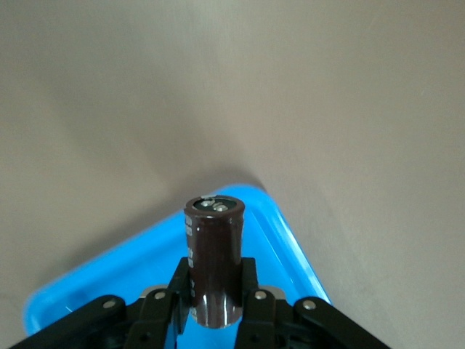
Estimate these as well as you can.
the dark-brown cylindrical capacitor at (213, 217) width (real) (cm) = 2.4
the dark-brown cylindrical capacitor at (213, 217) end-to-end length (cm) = 6.4
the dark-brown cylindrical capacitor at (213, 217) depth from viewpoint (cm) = 12.1
